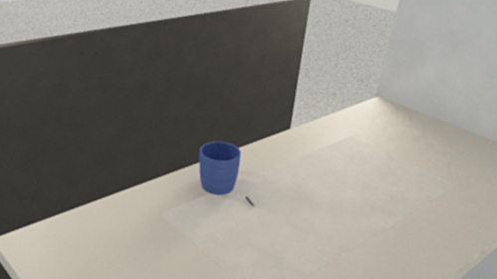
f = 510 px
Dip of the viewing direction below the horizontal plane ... 27 degrees
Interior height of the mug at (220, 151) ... 7.3 cm
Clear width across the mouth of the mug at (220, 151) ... 7.6 cm
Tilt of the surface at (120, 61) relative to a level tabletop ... 90 degrees
